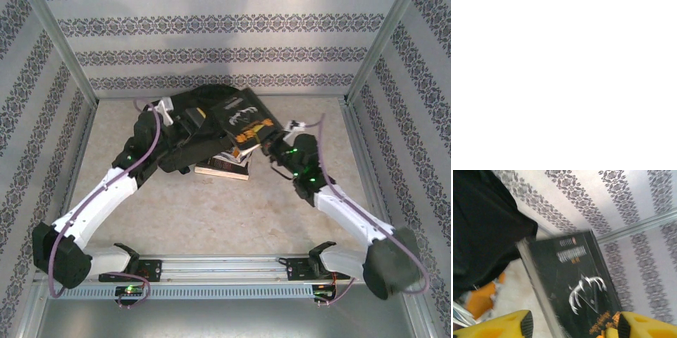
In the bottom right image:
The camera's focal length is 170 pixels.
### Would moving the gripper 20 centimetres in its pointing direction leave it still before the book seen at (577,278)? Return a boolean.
False

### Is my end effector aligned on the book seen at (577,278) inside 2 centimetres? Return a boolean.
False

